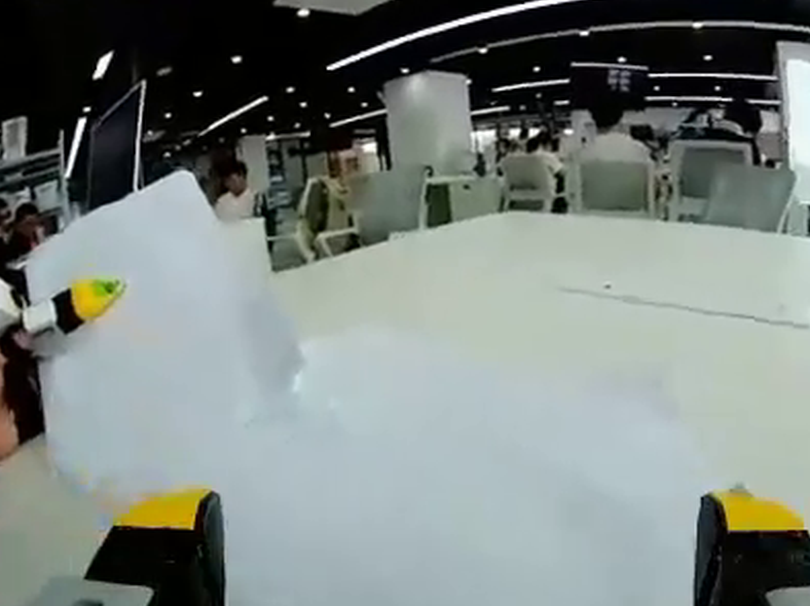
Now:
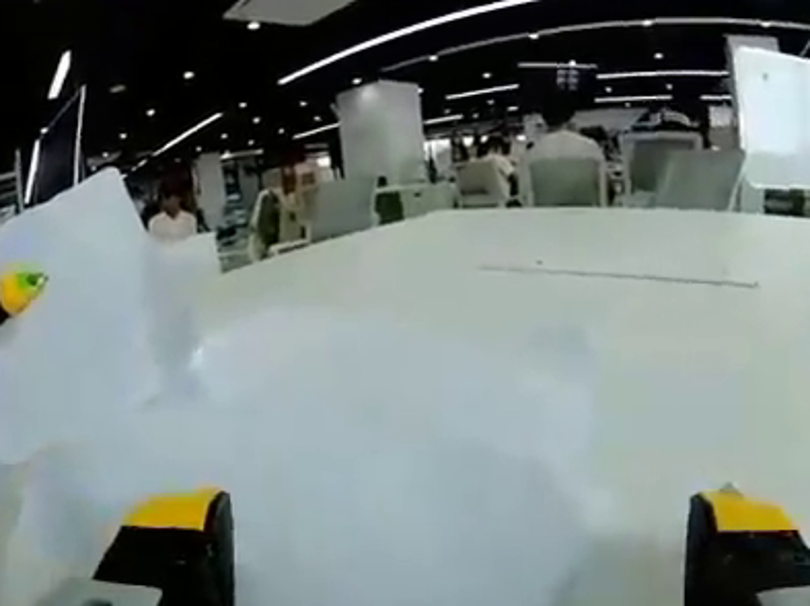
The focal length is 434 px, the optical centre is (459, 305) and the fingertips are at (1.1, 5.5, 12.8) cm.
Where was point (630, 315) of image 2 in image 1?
[692, 351]
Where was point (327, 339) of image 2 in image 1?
[414, 363]
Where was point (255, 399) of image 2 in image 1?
[356, 427]
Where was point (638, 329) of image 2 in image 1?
[700, 368]
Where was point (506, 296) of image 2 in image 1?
[578, 324]
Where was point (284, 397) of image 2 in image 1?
[385, 426]
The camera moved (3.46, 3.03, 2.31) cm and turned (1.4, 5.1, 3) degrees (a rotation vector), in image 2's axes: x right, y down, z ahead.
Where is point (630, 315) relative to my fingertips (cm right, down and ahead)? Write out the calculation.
Match in image 1: (692, 351)
Lens distortion: too large to triangulate
Depth by eye ≈ 30.9 cm
Right of the camera ≈ 12.9 cm
Down from the camera ≈ 0.7 cm
From the fingertips = (right, down, depth) - fingertips = (12.9, 0.7, 30.9) - (1.1, 5.5, 12.8) = (11.8, -4.8, 18.1) cm
Between the fingers? no
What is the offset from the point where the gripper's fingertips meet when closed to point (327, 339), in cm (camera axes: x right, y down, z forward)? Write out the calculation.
Match in image 1: (414, 363)
Lens distortion: small
With the camera's turn undone = (414, 363) rotated by (-1.4, -5.1, -3) degrees = (378, 378)
Disparity in x = 378 - 327 = 51 px
Pixels from centre = 378 - 459 = -81 px
Depth = (focal length * move right - pixels from centre * move ahead) / disparity = (434 * 3.46 - (-81) * 2.31) / 51 = (1501.64 - (-187.11)) / 51 = 1688.75 / 51 = 33.1 cm
Right of the camera ≈ -10.3 cm
Down from the camera ≈ 2.7 cm
From the fingertips = (right, down, depth) - fingertips = (-10.3, 2.7, 33.1) - (1.1, 5.5, 12.8) = (-11.4, -2.8, 20.3) cm
Between the fingers? no
